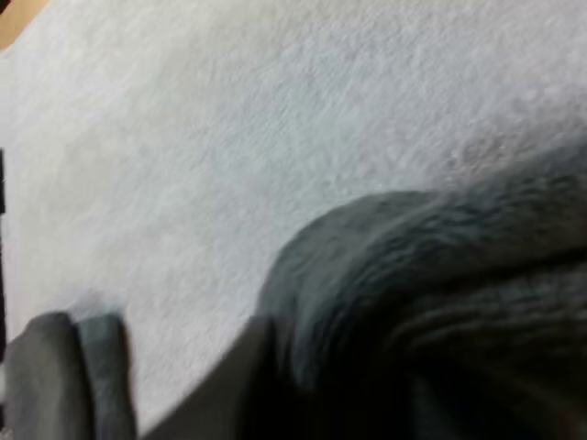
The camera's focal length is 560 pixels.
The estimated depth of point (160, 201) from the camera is 16 in.
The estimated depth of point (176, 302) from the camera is 15 in.
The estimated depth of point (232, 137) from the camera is 14 in.
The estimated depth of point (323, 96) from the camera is 12 in.
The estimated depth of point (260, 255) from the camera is 13 in.
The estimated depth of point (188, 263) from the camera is 15 in.
